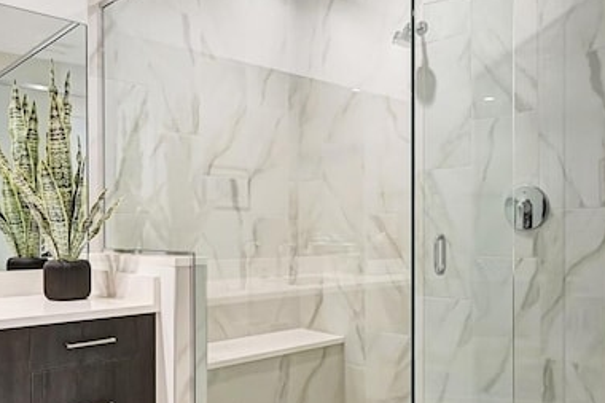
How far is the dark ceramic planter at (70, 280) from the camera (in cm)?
224.6
